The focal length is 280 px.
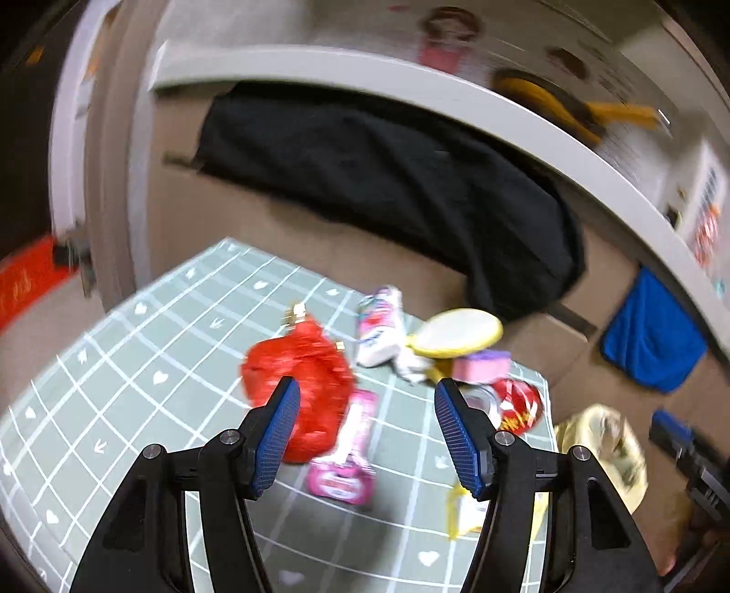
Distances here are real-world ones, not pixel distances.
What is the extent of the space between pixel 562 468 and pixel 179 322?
13.85 inches

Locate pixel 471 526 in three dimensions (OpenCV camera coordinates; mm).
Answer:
(90, 185, 172)

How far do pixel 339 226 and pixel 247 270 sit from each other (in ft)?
0.500

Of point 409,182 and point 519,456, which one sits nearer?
point 519,456

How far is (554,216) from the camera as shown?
277 mm

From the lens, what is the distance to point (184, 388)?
217 millimetres

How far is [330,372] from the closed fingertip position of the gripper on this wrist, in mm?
101

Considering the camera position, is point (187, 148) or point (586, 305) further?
point (187, 148)

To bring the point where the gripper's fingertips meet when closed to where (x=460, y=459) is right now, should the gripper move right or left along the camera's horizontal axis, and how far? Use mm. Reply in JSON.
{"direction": "right", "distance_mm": 31}

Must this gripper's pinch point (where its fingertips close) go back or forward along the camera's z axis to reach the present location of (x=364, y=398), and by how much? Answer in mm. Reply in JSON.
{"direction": "forward", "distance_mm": 99}

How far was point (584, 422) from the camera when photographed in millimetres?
328

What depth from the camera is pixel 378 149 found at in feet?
1.000

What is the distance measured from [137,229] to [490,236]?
28.77 inches

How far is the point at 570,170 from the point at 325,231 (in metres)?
0.352

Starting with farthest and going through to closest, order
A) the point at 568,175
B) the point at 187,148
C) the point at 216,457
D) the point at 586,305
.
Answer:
the point at 187,148
the point at 586,305
the point at 568,175
the point at 216,457

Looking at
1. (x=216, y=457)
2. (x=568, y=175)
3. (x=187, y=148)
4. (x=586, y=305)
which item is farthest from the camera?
(x=187, y=148)

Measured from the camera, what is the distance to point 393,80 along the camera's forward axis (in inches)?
9.94

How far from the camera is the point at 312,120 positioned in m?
0.310

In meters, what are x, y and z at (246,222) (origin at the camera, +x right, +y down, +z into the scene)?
(-0.205, -0.147, 0.434)

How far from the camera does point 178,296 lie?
0.302 metres

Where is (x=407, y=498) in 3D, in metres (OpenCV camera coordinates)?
(0.036, 0.165, 0.201)

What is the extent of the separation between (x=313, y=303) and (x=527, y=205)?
30.6 cm

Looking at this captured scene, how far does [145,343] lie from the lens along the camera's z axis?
233mm

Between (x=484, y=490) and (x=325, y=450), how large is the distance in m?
0.158

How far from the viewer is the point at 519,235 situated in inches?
11.60

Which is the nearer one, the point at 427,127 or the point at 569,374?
the point at 427,127

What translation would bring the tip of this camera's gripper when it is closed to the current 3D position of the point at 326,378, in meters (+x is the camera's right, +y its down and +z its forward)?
(-0.031, 0.021, 0.087)
